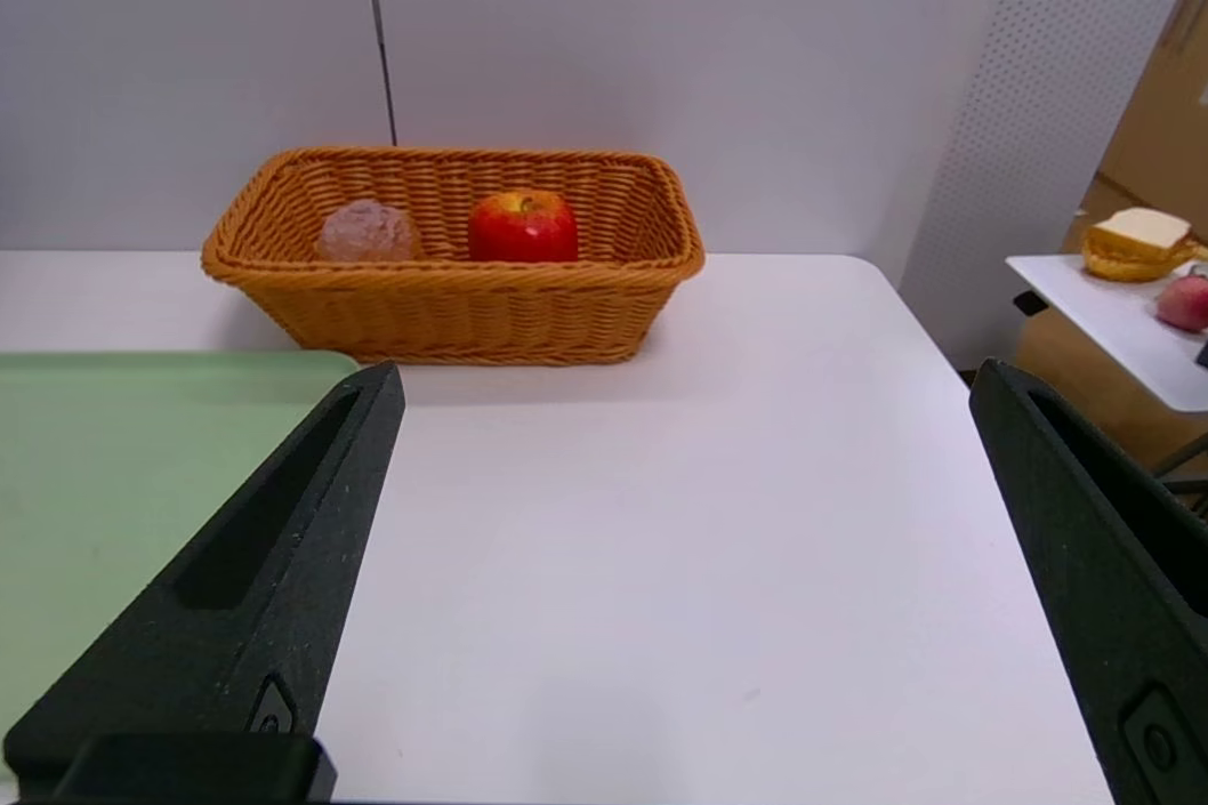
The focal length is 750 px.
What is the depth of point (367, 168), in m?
0.55
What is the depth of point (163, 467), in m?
0.40
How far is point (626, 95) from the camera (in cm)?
54.7
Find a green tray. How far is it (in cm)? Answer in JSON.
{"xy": [69, 458], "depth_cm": 39.5}
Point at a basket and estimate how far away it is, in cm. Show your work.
Location: (439, 310)
Opposite edges: (203, 251), (702, 261)
Size in the image = sqrt((702 - 203)^2 + (261 - 251)^2) = 499 px
Actual size: about 28.4 cm
Distance = focal length * actual size / size in the image = 750 * 28.4 / 499 = 42.7 cm
